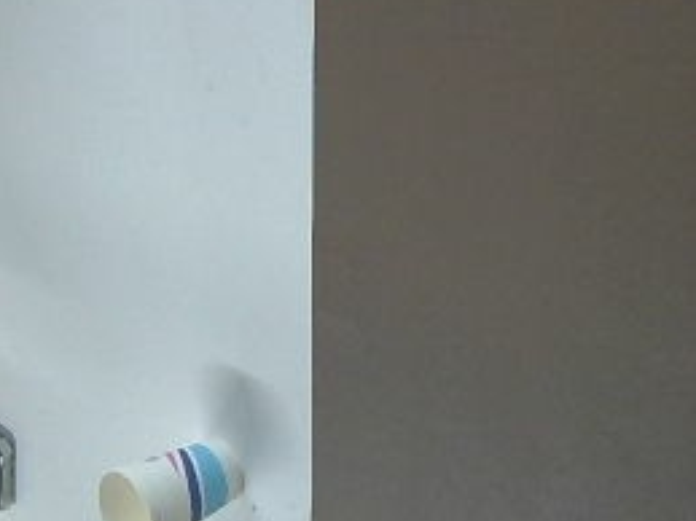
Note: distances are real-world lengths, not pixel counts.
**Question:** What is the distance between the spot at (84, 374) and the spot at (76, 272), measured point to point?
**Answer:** ~9.5 centimetres

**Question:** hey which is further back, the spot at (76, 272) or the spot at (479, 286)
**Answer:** The spot at (76, 272)

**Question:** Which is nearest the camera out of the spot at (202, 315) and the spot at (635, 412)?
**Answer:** The spot at (635, 412)

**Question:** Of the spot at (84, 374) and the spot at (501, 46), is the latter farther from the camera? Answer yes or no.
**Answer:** No

